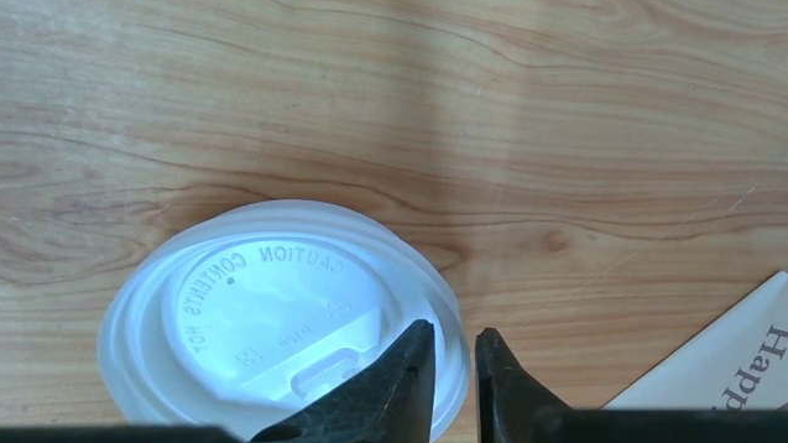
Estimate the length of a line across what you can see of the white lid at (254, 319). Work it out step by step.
Actual span ~ 9.1 cm
Edge pixels: (106, 317), (459, 322)
Span in pixels = sqrt((459 - 106)**2 + (322 - 317)**2) = 353 px
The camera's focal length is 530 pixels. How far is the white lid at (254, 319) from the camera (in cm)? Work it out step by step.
Distance = focal length * actual span / span in pixels = 530 * 9.1 / 353 = 13.7 cm
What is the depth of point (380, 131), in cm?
13.5
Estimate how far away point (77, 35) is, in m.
0.107
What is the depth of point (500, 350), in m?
0.117
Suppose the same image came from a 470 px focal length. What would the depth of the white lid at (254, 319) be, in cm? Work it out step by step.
Distance = focal length * actual span / span in pixels = 470 * 9.1 / 353 = 12.1 cm
